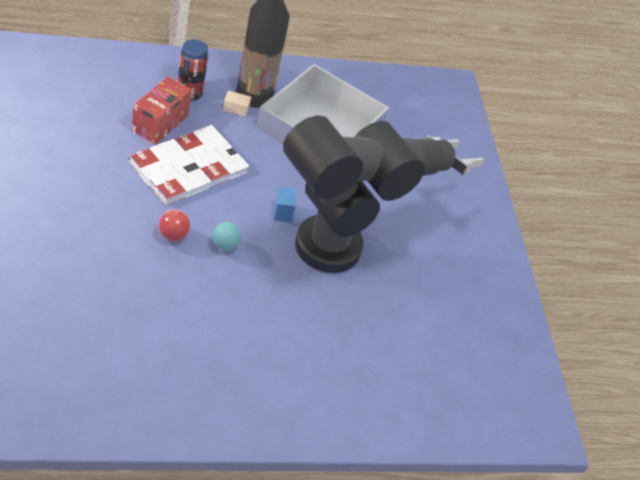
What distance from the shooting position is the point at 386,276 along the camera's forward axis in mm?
2261

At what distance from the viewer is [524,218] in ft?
12.46

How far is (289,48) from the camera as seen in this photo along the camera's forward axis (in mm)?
4181

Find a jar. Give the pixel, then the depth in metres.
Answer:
(193, 66), 2.424 metres

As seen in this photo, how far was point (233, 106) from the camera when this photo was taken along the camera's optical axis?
249.1 cm

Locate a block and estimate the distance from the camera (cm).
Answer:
(285, 204), 227.3 cm

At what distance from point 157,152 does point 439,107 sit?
714 millimetres

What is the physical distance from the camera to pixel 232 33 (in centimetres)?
417.7

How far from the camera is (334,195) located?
2042mm

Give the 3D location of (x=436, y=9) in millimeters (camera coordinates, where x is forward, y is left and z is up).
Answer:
(4530, -477, 943)

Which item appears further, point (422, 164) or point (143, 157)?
point (143, 157)

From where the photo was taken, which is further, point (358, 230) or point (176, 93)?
point (176, 93)

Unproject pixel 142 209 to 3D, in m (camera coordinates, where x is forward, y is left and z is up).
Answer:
(2.259, 0.362, 0.062)

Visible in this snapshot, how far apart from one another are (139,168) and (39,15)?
1.96 meters

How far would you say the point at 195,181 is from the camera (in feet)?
7.59

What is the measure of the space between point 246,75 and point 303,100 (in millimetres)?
167

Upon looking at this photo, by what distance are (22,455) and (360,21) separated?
2890 mm

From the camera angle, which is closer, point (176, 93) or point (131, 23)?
point (176, 93)

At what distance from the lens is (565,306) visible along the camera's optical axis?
11.680ft
